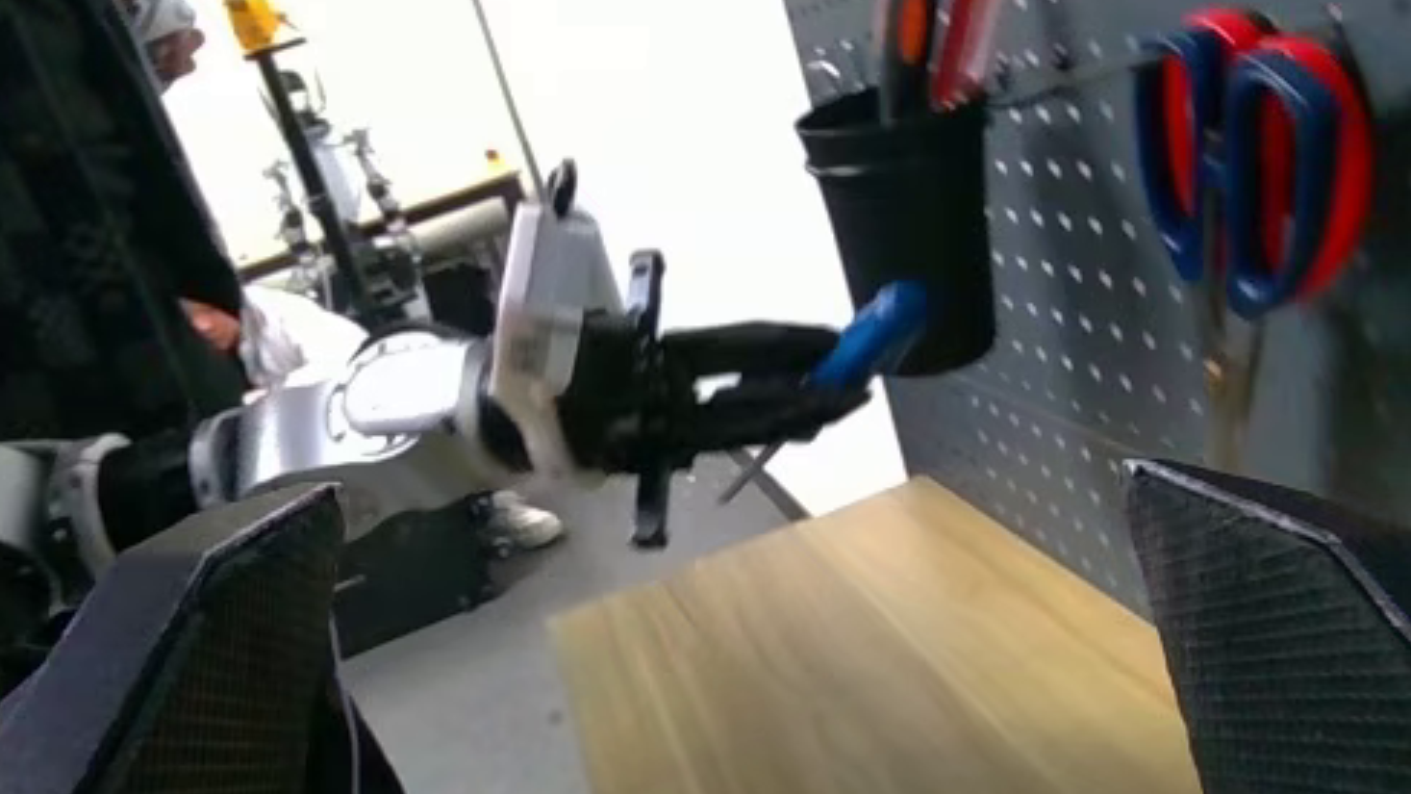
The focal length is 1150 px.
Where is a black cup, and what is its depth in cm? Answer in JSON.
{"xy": [901, 183], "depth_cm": 46.3}
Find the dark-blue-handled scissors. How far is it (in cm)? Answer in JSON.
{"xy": [1256, 125], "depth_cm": 31.9}
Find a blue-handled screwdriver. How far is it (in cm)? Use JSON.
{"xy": [890, 324], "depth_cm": 42.8}
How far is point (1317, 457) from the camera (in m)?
0.377
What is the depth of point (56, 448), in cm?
50.1
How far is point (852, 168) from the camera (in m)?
0.471
